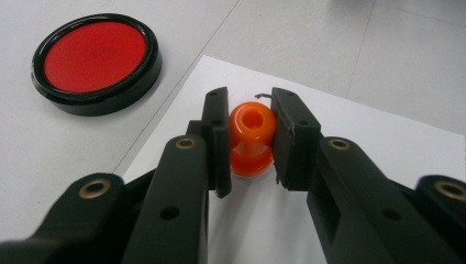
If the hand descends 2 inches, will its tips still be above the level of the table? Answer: nope
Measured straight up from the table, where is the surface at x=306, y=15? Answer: 0.0 inches
